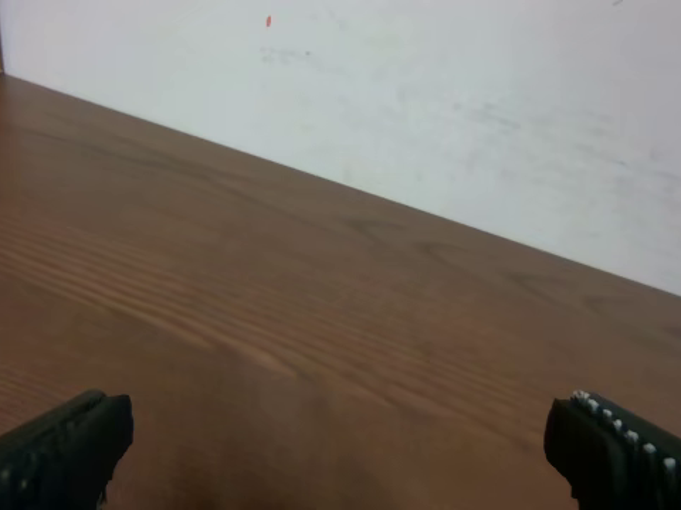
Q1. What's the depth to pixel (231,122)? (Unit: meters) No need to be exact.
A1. about 0.62 m

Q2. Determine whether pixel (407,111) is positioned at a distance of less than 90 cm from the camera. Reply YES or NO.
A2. YES

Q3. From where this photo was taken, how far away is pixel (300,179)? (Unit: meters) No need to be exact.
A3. about 0.60 m

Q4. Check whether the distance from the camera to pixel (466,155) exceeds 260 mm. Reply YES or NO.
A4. YES

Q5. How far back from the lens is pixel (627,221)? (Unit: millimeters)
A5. about 585 mm

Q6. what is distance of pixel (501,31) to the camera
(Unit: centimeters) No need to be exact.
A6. about 51 cm

